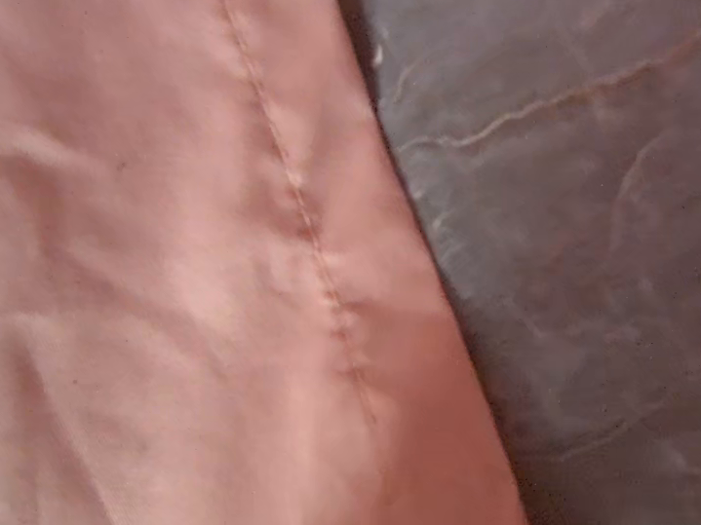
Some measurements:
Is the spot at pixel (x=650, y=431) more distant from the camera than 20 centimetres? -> no
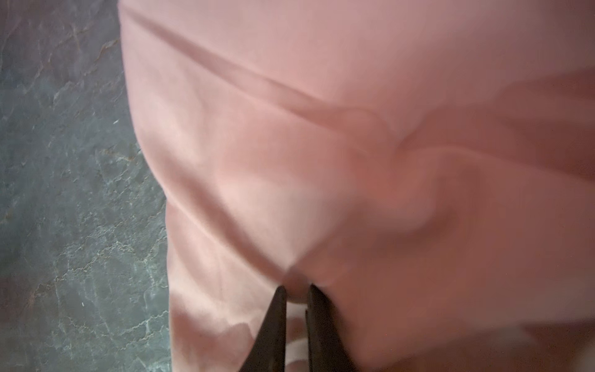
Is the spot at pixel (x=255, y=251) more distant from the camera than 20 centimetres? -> no
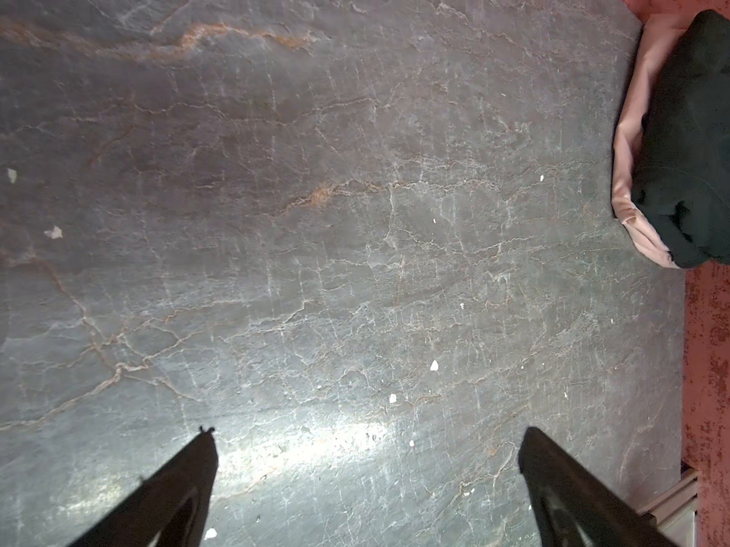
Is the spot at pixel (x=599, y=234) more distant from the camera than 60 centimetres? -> no
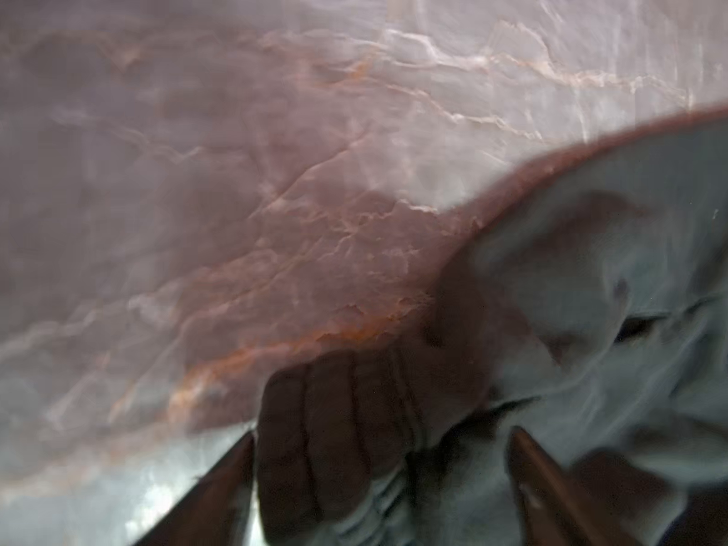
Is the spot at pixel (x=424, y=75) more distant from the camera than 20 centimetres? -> no
